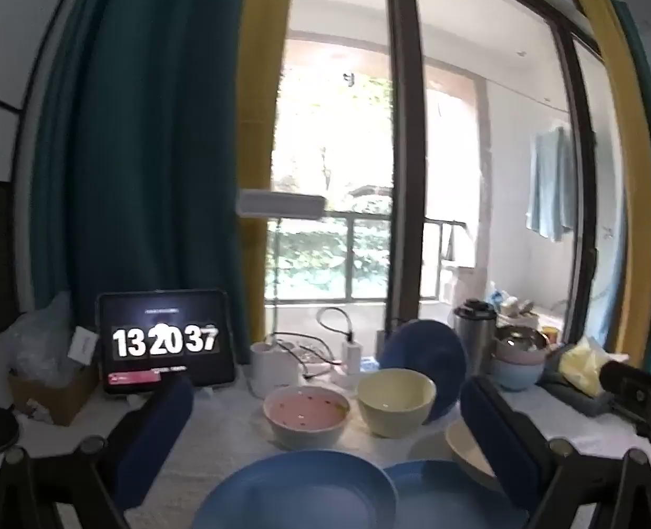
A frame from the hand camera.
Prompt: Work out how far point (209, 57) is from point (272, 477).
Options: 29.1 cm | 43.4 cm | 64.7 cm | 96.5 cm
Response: 64.7 cm

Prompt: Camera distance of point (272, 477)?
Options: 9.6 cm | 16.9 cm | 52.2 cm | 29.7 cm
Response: 29.7 cm

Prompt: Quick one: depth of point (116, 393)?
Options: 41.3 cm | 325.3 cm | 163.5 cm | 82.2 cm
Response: 41.3 cm

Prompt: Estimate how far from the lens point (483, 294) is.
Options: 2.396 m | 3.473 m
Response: 2.396 m

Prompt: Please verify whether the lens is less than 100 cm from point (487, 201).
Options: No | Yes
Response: No

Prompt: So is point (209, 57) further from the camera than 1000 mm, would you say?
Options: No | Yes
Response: No

